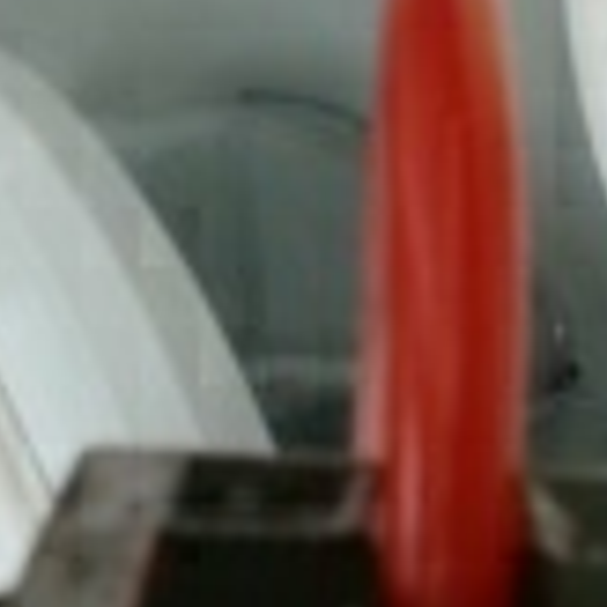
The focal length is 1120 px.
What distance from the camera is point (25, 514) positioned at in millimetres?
189

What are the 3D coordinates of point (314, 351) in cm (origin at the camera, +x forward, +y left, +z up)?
(26.0, -0.3, -1.1)

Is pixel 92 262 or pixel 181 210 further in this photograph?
pixel 181 210

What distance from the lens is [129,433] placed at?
0.150 meters

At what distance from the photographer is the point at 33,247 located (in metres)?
0.164

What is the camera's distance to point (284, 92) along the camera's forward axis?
0.270 metres

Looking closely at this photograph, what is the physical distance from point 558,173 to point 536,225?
1.1 centimetres

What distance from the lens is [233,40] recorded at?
284mm

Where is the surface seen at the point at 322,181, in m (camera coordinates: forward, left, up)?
(0.259, -0.004, 0.028)

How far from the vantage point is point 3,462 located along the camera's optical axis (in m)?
0.196

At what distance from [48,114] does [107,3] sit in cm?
15.6

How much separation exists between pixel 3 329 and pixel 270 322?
0.283 ft

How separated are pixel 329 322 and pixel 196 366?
106 mm

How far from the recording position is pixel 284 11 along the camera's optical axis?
26.6cm

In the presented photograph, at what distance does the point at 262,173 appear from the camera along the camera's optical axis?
0.900 ft

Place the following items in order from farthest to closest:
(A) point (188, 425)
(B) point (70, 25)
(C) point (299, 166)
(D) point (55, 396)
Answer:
(B) point (70, 25)
(C) point (299, 166)
(D) point (55, 396)
(A) point (188, 425)

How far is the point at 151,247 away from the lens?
0.537 feet

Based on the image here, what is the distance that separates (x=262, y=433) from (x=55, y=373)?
40 millimetres

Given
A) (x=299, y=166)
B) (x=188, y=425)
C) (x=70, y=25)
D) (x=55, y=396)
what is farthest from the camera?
(x=70, y=25)

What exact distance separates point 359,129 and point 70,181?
94 millimetres

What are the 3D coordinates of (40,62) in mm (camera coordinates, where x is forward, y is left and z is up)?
(364, 81, 74)

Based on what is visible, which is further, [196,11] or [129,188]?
[196,11]

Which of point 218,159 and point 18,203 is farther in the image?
point 218,159
